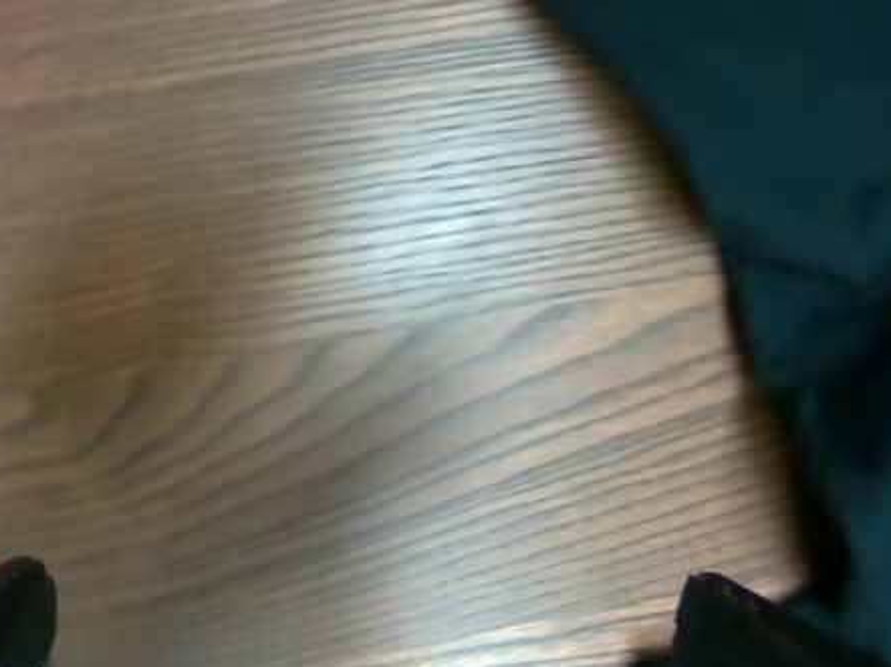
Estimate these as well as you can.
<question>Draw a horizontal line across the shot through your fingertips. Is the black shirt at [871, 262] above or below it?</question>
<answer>above</answer>
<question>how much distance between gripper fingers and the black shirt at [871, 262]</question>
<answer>0.241 metres</answer>
